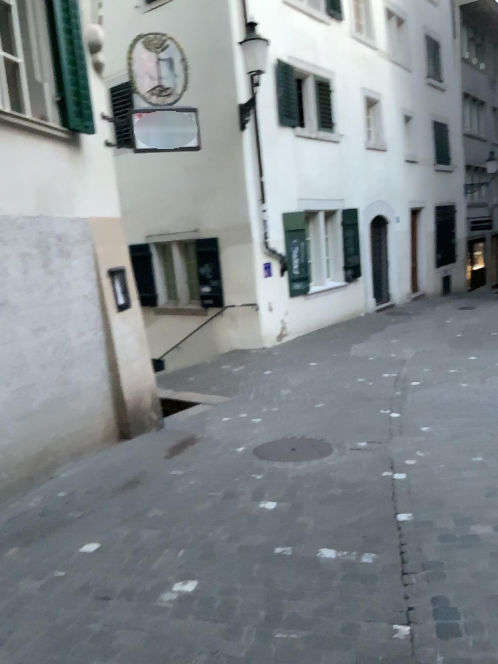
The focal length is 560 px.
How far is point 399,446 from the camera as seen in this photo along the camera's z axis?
4723mm

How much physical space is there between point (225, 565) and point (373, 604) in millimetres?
762

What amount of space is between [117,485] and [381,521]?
193 cm

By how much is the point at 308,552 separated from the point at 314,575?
25 cm

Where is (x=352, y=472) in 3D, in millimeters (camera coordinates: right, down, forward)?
(789, 1108, 4199)

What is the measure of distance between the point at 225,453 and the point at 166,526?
1490mm

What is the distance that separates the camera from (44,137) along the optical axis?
4.55m

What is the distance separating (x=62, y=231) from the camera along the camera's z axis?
481cm

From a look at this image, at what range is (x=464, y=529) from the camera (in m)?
3.14

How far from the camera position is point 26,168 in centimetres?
428

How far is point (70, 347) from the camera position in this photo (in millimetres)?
4836

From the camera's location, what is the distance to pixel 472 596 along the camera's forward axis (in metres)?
2.47

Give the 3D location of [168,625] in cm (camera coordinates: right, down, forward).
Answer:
(-33, 125, 232)

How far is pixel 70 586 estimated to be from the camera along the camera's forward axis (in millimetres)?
2668

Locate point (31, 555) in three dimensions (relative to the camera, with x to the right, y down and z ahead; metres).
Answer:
(-1.17, 1.24, 3.01)

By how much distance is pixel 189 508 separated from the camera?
3.61 m
